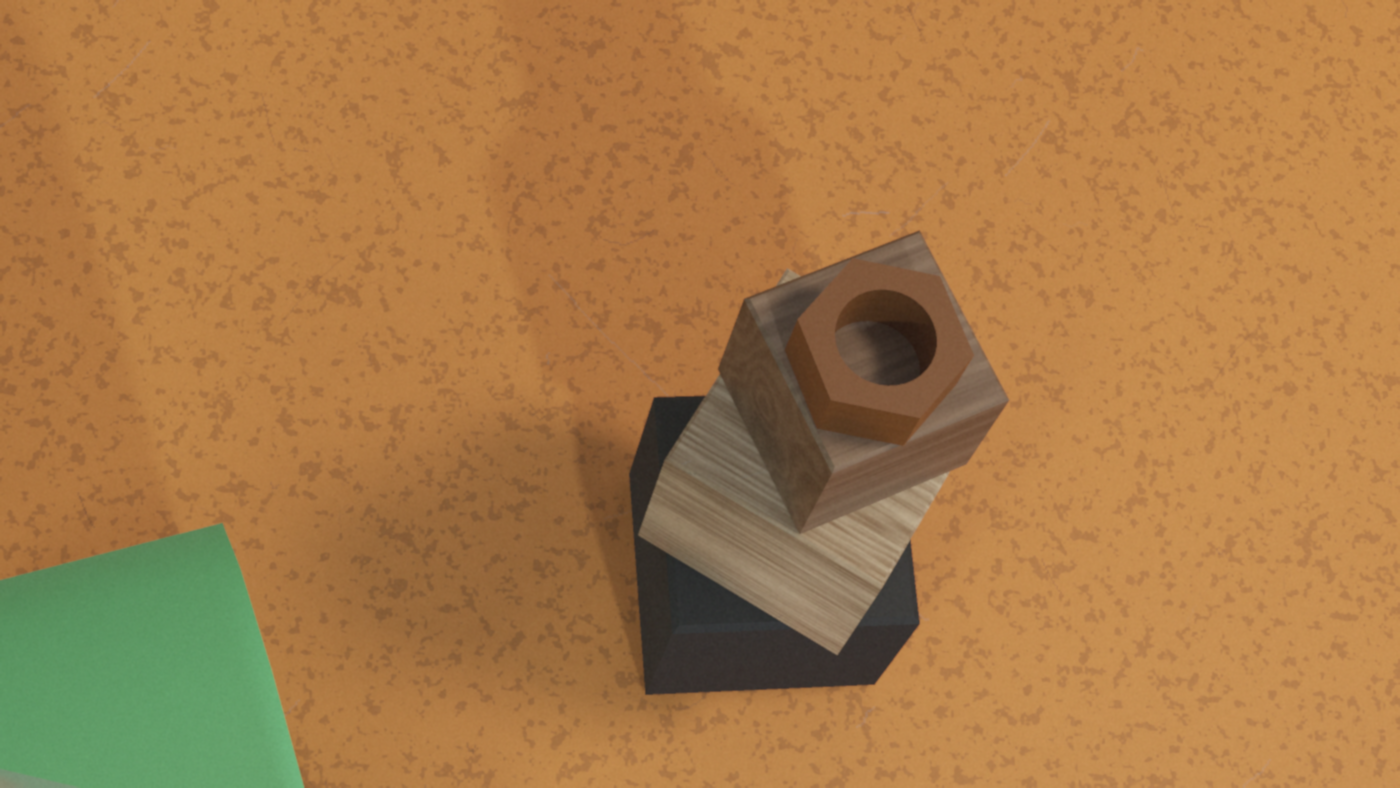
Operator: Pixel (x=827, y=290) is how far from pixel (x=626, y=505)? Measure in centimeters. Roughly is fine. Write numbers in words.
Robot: Fourteen centimetres
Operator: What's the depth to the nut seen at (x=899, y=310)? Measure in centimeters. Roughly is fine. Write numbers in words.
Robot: Forty-five centimetres
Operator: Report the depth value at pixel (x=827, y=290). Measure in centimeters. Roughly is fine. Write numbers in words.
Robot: Forty-four centimetres
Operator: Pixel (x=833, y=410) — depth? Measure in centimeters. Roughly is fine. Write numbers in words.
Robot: Forty-three centimetres
